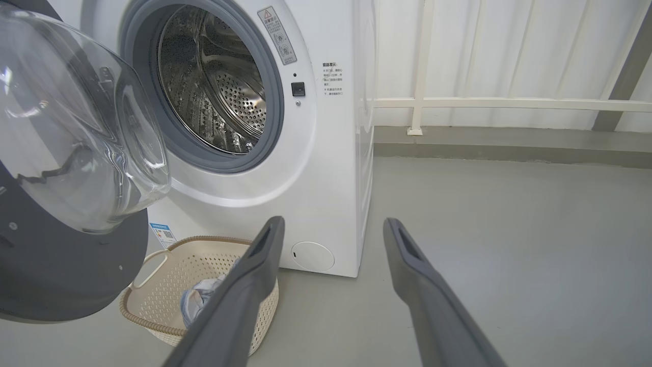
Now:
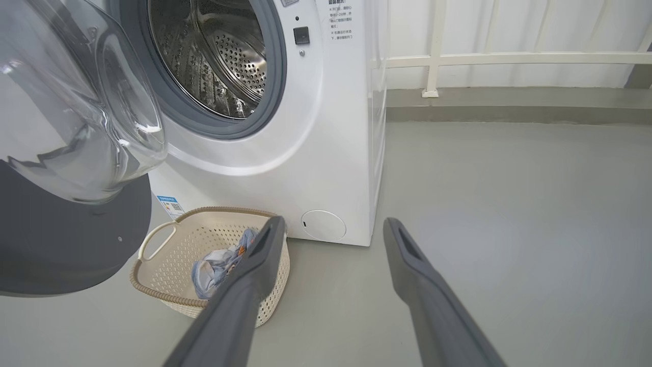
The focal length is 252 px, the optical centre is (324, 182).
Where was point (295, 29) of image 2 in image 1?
[293, 84]
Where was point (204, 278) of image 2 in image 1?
[192, 307]
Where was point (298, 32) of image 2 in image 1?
[295, 86]
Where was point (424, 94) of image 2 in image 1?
[409, 131]
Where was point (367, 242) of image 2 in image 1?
[354, 274]
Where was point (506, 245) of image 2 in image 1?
[484, 279]
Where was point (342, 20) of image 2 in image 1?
[334, 80]
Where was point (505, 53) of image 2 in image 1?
[481, 98]
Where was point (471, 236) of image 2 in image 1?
[452, 269]
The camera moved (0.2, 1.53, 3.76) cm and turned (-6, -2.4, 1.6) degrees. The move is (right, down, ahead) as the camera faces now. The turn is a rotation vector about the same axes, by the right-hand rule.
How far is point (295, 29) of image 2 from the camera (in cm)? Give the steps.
Match in image 1: (293, 84)
Lens distortion: small
Corrected for the turn = (293, 84) rotated by (6, 2.4, -1.6) degrees = (299, 54)
Disparity in y = 54 − 29 = 25 px
Pixels from centre = 54 − 182 = -128 px
Depth = (focal length × move down − pixels from centre × move ahead) / disparity = (252 × 1.53 − (-128) × 3.76) / 25 = (385.56 − (-481.28)) / 25 = 866.84 / 25 = 34.7 cm
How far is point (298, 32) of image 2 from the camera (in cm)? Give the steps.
Match in image 1: (295, 86)
Lens distortion: small
Corrected for the turn = (295, 86) rotated by (6, 2.4, -1.6) degrees = (301, 56)
Disparity in y = 56 − 32 = 24 px
Pixels from centre = 56 − 182 = -126 px
Depth = (focal length × move down − pixels from centre × move ahead) / disparity = (252 × 1.53 − (-126) × 3.76) / 24 = (385.56 − (-473.76)) / 24 = 859.32 / 24 = 35.8 cm
